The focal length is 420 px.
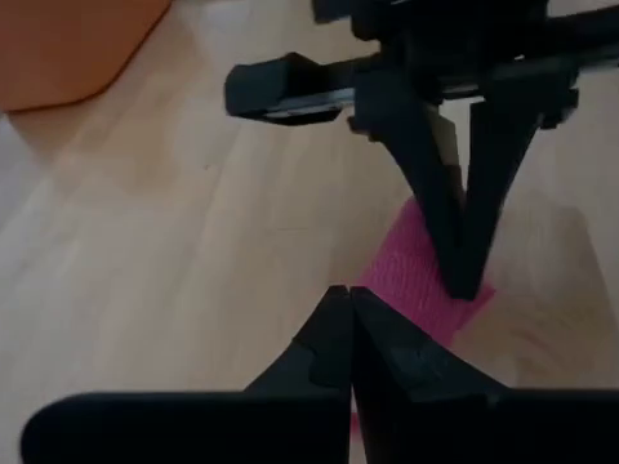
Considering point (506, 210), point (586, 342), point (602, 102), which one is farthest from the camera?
point (602, 102)

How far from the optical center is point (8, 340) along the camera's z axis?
9.83 inches

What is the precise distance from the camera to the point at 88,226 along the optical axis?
0.992 feet

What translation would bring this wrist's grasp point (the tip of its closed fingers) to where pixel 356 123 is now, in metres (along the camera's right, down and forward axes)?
(0.007, -0.061, 0.048)

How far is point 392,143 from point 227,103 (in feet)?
0.237

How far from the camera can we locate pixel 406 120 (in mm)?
149

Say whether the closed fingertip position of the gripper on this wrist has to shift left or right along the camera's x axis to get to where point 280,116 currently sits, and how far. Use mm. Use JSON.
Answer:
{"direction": "left", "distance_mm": 23}

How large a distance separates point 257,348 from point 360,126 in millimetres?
121

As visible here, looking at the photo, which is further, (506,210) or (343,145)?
(343,145)

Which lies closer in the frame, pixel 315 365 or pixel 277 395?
pixel 277 395

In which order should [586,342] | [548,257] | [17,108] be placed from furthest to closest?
[17,108], [548,257], [586,342]

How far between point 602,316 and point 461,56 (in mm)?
133

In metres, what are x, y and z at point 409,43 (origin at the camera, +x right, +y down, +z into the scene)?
(0.034, -0.064, 0.142)

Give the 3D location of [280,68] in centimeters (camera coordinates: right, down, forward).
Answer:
(-1.1, -6.4, 16.4)

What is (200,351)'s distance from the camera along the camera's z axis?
21.7 centimetres

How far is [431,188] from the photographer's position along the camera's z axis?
0.508 ft

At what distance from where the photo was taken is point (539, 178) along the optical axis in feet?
0.784

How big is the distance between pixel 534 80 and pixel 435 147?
0.120 feet

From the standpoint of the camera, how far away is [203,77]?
1.332ft

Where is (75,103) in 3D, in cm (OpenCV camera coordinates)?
(-24.3, -13.3, 43.2)

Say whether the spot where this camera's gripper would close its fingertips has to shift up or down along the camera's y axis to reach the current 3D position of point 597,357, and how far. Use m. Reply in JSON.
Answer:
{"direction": "down", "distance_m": 0.033}

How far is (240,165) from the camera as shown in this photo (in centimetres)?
30.7

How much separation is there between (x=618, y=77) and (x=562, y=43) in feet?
0.636

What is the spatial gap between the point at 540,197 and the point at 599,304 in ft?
0.223

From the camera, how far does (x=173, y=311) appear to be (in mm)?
237

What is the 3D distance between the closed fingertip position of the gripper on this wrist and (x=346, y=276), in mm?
117
